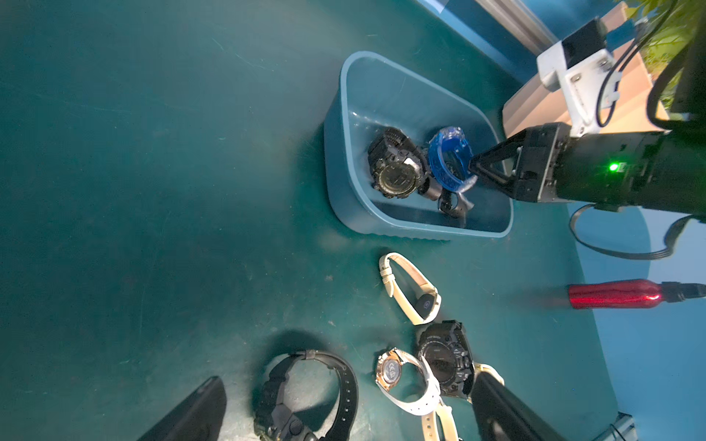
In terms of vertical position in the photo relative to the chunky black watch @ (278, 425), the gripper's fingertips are further up.
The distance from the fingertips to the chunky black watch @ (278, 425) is 10 centimetres.
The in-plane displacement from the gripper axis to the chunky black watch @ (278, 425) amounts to 4 centimetres left and 8 centimetres down.
